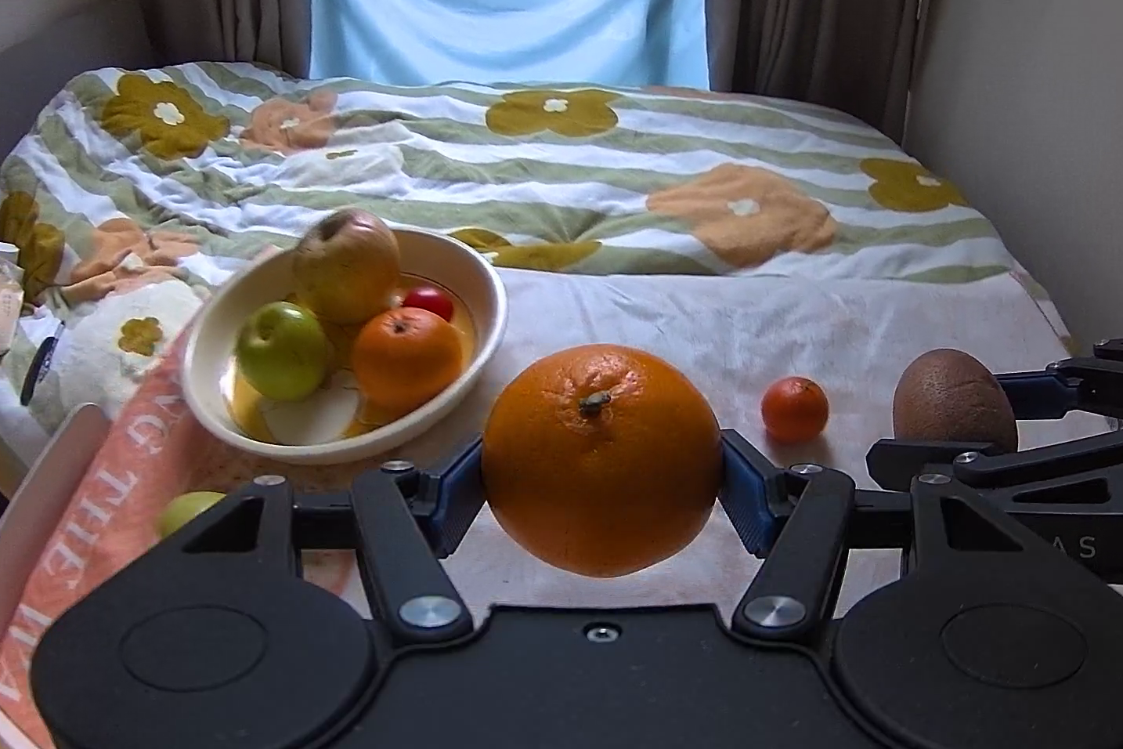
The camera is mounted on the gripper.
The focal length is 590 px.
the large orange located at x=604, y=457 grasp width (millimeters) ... 53
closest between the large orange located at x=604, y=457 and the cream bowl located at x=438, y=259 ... large orange
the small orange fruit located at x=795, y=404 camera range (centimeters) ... 29
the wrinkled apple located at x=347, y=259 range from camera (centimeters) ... 31
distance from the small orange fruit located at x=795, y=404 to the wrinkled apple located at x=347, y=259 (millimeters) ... 259
